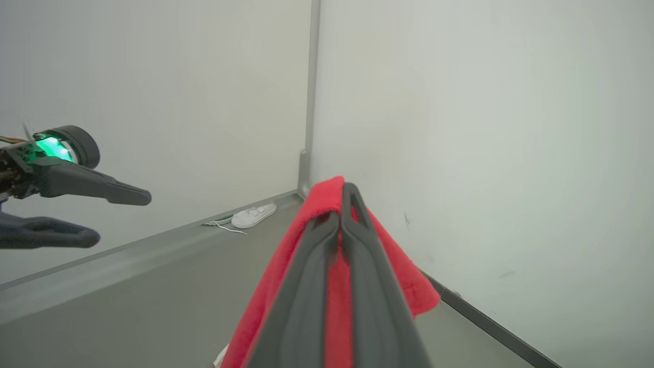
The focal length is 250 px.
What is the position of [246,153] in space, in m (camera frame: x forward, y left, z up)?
(0.793, 0.253, 0.090)

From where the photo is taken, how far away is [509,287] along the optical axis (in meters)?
0.564

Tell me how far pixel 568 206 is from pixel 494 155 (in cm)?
15.4

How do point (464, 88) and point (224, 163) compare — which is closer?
point (464, 88)

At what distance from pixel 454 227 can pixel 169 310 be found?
0.737 m

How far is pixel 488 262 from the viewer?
23.12 inches

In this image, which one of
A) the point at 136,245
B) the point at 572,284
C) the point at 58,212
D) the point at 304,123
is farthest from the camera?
the point at 304,123

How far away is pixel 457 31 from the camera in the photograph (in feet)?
1.630

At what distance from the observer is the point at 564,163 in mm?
431

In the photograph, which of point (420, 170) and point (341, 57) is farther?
point (341, 57)

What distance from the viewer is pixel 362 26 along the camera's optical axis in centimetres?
65.7

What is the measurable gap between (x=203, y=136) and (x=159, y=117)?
11.1cm

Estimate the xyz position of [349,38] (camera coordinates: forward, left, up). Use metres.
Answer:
(0.700, -0.063, 0.401)

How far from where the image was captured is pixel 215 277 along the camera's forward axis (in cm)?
70.9

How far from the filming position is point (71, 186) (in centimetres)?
16.4

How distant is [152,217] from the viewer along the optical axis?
26.97 inches

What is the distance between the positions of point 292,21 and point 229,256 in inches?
28.43

